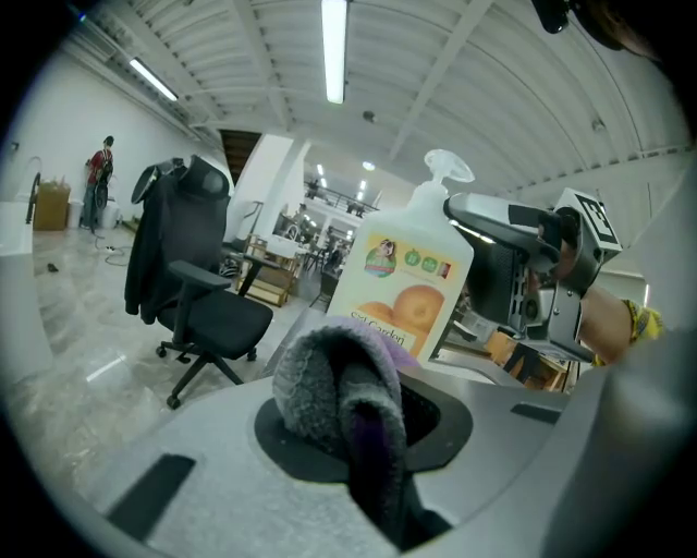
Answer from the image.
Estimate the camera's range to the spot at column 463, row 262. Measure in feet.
approximately 0.4ft
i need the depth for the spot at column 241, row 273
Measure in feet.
approximately 7.8ft
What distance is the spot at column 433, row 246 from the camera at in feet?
approximately 0.4ft
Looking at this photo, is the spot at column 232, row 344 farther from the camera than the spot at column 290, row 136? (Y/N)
N
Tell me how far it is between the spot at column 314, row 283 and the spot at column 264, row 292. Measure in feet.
approximately 3.3ft
